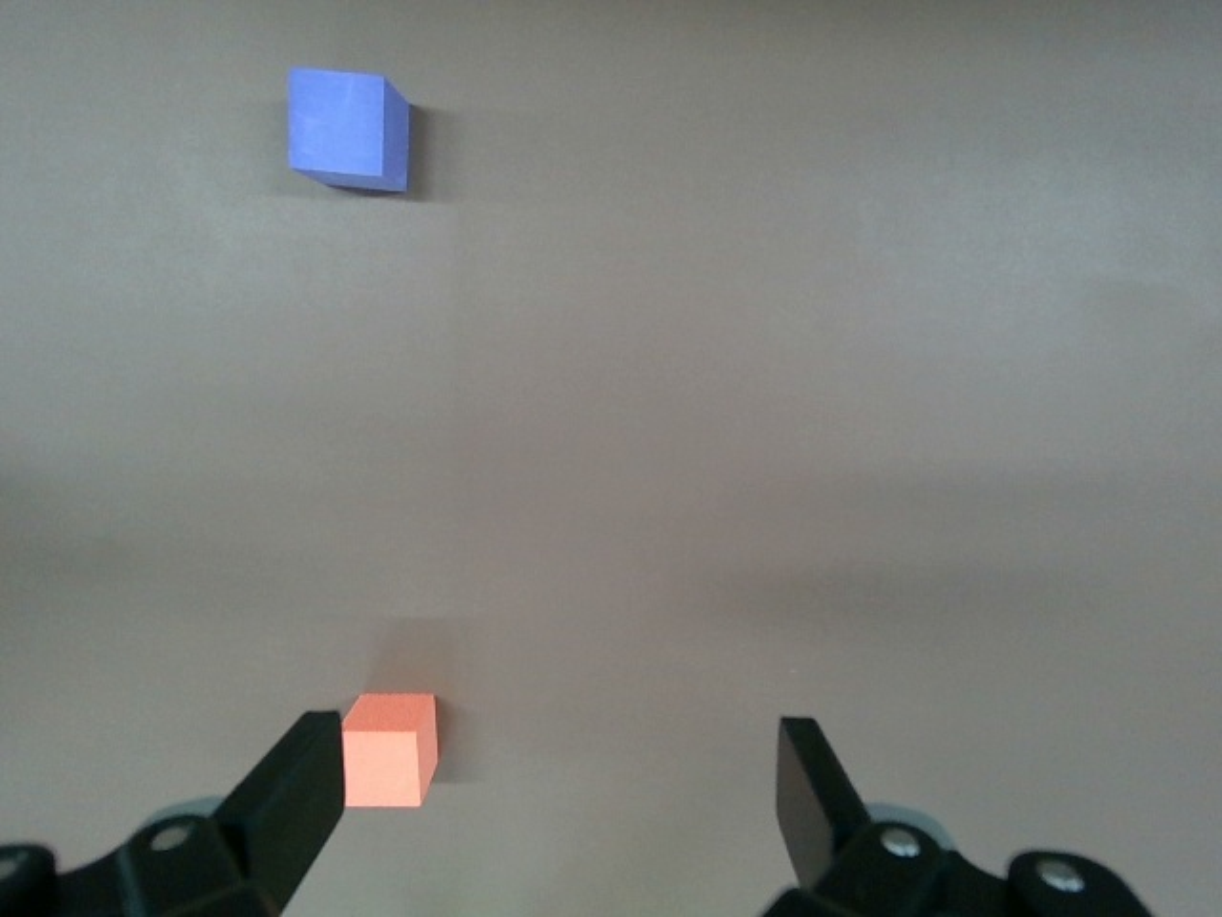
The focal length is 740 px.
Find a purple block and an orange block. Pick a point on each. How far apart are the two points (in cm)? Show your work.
Purple block: at (346, 128), depth ≈ 46.0 cm
Orange block: at (392, 751), depth ≈ 54.5 cm
Difference across the image ≈ 42.3 cm
Depth difference = 54.5 − 46.0 = 8.5 cm
Distance = √(difference across the image² + depth difference²) = √(42.3² + 8.5²) = 43.1 cm
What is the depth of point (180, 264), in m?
0.53
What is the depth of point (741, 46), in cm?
51.2
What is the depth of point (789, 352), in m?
0.55
